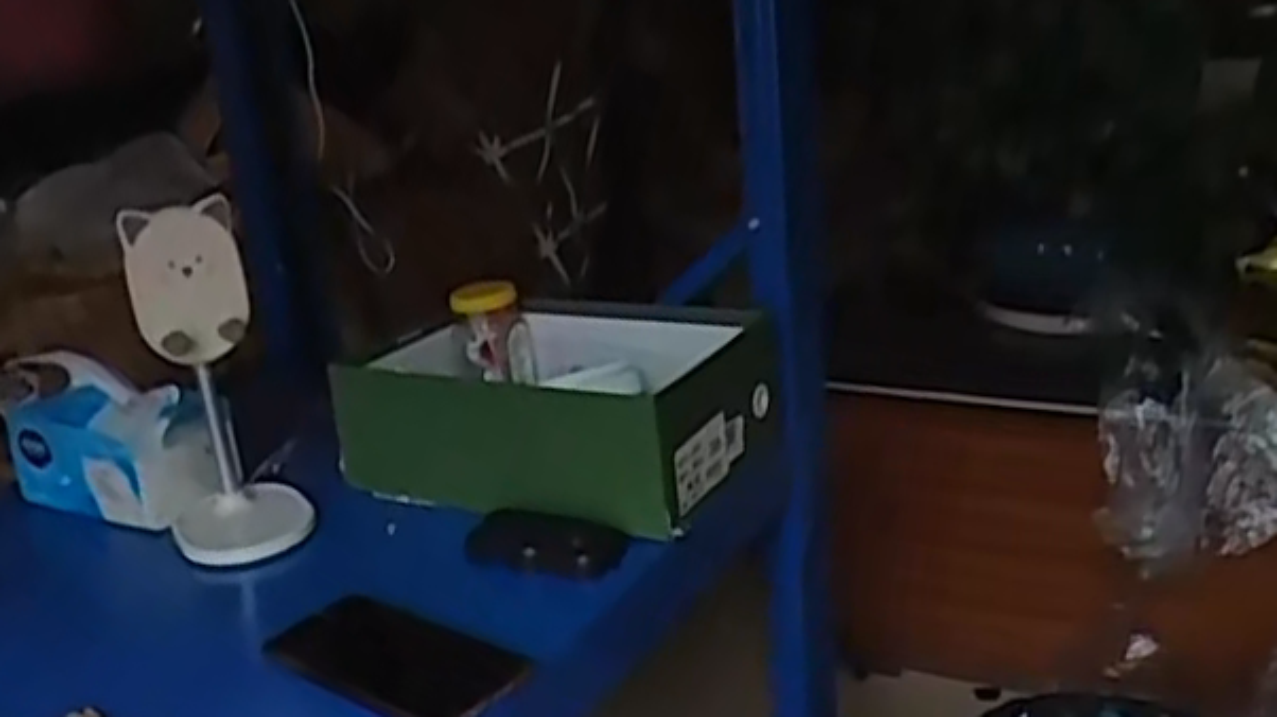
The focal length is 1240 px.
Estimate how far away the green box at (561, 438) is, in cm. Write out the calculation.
Edges: (330, 403), (776, 425)
Real span ≈ 36.4 cm
Span in the image = √((776 - 330)² + (425 - 403)²) = 447 px
Distance = focal length · real span / span in the image = 1240 · 36.4 / 447 = 101.0 cm
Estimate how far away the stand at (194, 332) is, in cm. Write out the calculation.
Edges: (183, 205), (251, 564)
Real span ≈ 26.8 cm
Span in the image = √((251 - 183)² + (564 - 205)²) = 365 px
Distance = focal length · real span / span in the image = 1240 · 26.8 / 365 = 91.0 cm
